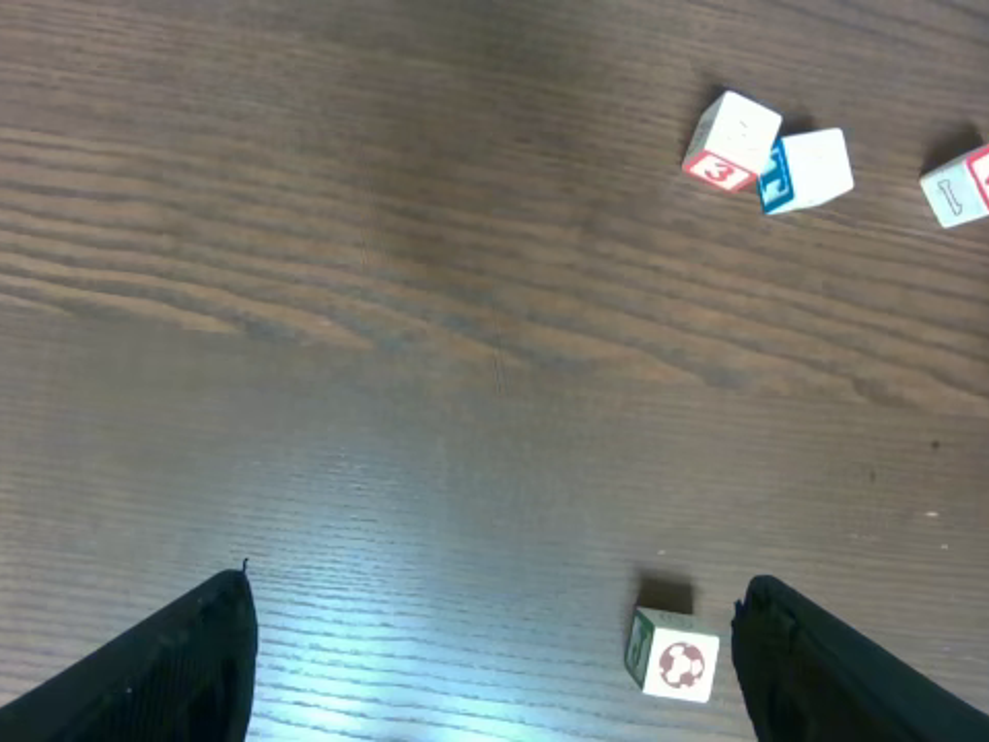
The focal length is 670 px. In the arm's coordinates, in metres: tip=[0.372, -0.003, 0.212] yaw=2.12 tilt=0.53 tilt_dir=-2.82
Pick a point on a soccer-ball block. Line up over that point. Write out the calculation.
Soccer-ball block: at (672, 646)
Going straight down, the gripper lands at: (433, 472)
Offset right in the image: about 0.102 m
Offset up in the image: about -0.072 m
Image right, in the arm's axes = (cos(yaw), sin(yaw)) = (cos(2.12), sin(2.12)) = (-0.522, 0.853)
Image up, in the arm's axes = (-sin(yaw), cos(yaw)) = (-0.853, -0.522)
Move = offset right * image right + offset up * image up = 0.102 * (-0.522, 0.853) + (-0.072) * (-0.853, -0.522) = (0.008, 0.125) m
Target = tip + move = (0.372, -0.003) + (0.008, 0.125) = (0.380, 0.122) m
Length of the move = sqrt(0.008^2 + 0.125^2) = 0.125 m
Lined up to begin with (within 0.02 m)? 0.125 >= 0.02, so no
